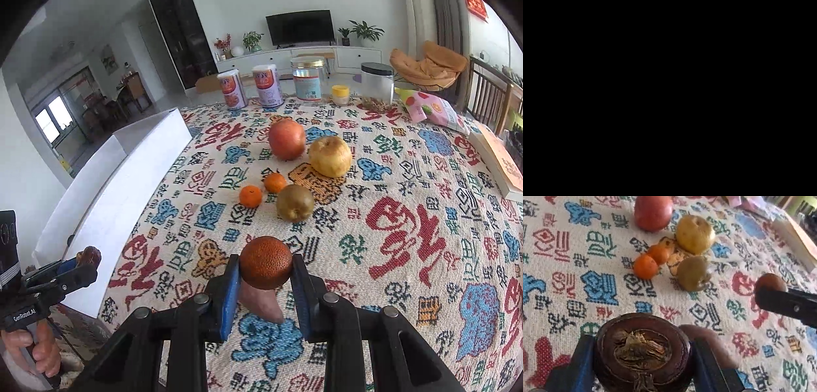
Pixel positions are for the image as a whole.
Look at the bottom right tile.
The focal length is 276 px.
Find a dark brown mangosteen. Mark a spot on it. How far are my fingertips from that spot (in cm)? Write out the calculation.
Where the fingertips would meet: pixel (641, 343), depth ≈ 13.1 cm
Dark brown mangosteen: pixel (643, 364), depth ≈ 10.4 cm
Ahead = object depth − fingertip depth = 10.4 − 13.1 = -2.7 cm
Right of the fingertips ≈ 0.1 cm
Down from the fingertips ≈ 0.1 cm
Distance = √(ahead² + right² + down²) = √((-2.7)² + 0.1² + 0.1²) = 2.7 cm
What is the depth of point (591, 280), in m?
0.34
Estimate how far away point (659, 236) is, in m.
0.47
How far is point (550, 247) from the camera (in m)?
0.35
